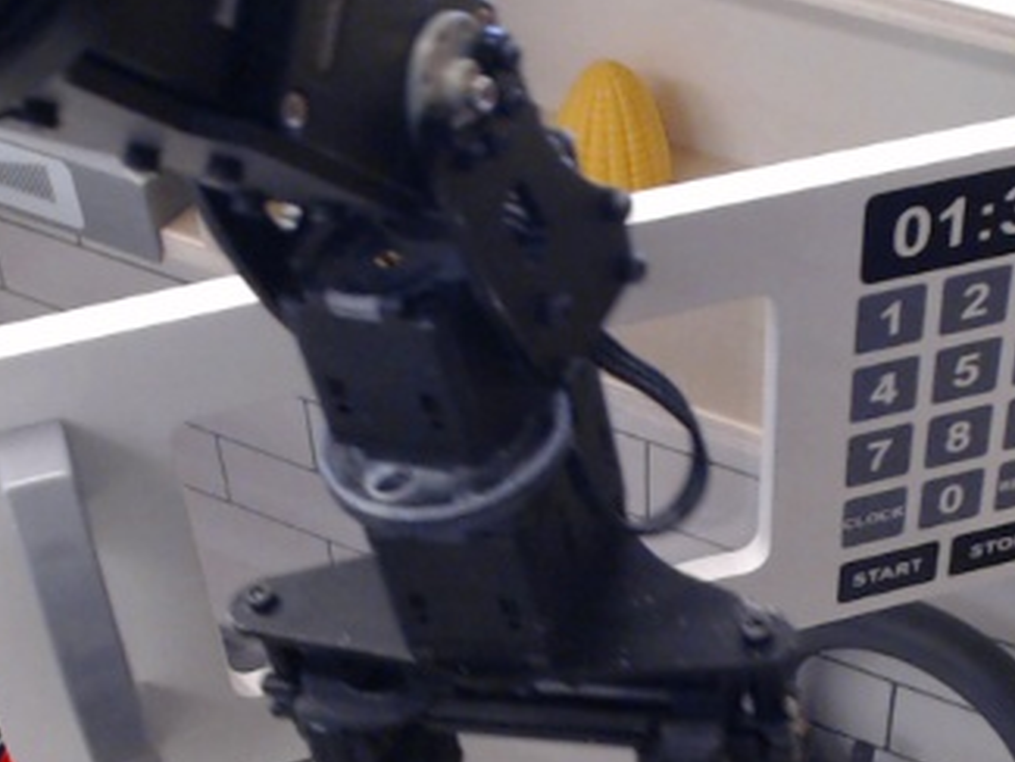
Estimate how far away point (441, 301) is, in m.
0.263
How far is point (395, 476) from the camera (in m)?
0.292
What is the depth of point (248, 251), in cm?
27.5
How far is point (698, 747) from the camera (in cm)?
32.3
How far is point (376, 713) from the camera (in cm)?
34.5
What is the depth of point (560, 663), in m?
0.320
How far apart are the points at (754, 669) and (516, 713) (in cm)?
5.0
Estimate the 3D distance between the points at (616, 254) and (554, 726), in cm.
9.1
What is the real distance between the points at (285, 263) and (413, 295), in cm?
2.9
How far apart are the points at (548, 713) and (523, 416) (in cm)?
6.8
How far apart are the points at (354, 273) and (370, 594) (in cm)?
8.2
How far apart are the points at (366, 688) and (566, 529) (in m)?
0.057
